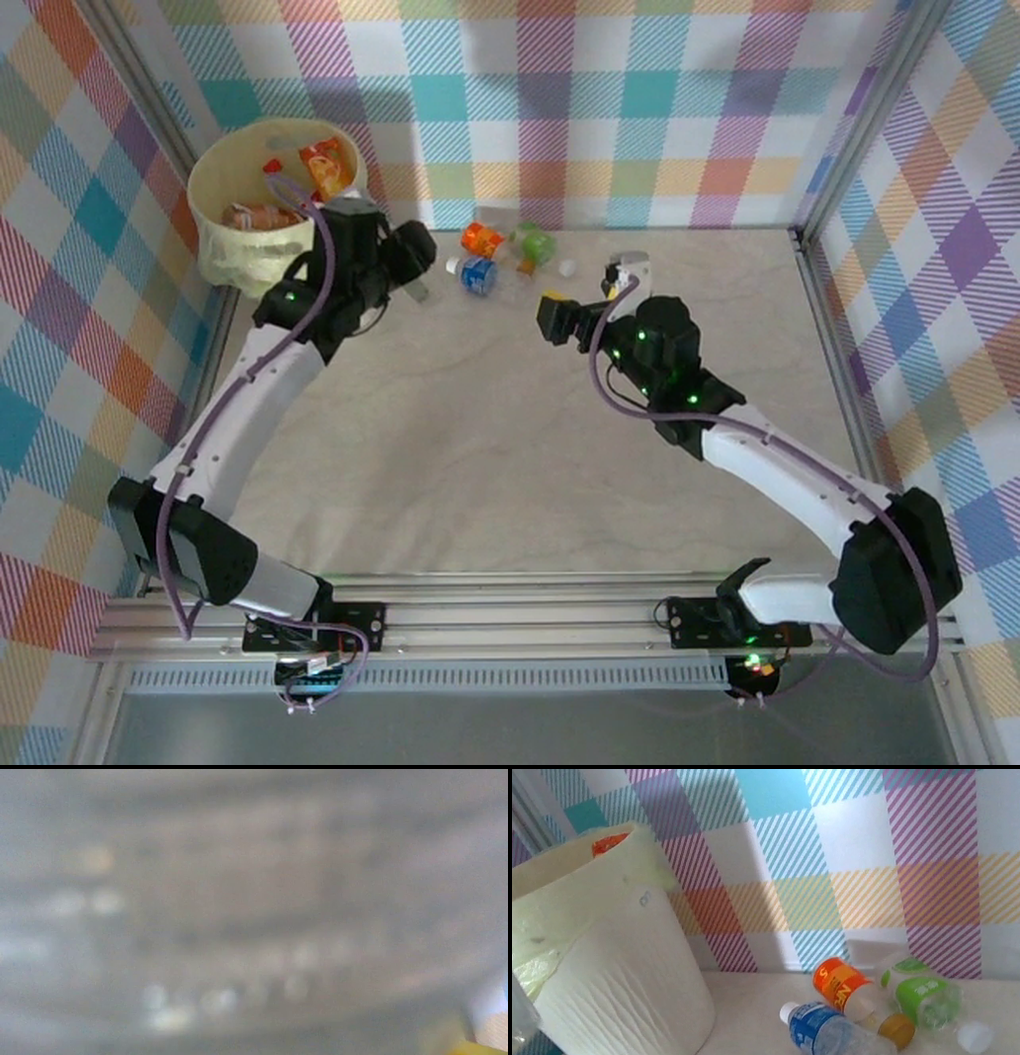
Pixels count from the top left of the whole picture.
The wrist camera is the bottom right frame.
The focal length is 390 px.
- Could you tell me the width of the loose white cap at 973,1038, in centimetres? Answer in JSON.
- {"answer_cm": 3.6}
